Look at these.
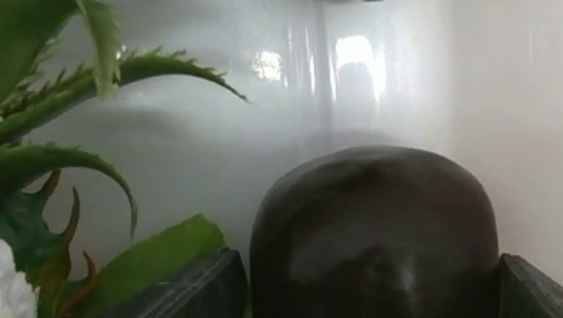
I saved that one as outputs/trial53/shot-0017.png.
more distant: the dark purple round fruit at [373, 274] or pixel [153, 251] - pixel [153, 251]
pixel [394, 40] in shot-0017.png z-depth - 16.9 cm
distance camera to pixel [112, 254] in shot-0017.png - 15.9 cm
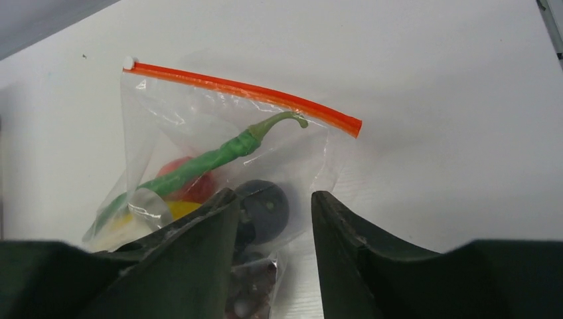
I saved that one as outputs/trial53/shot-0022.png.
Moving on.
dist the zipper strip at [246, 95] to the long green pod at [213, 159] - 6.5 cm
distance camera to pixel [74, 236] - 41.3 cm
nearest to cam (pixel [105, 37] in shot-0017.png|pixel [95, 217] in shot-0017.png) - pixel [105, 37] in shot-0017.png
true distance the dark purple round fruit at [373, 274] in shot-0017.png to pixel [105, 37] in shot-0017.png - 6.8 cm
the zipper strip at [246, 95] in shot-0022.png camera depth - 25.1 cm
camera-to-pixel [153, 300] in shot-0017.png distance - 11.1 cm
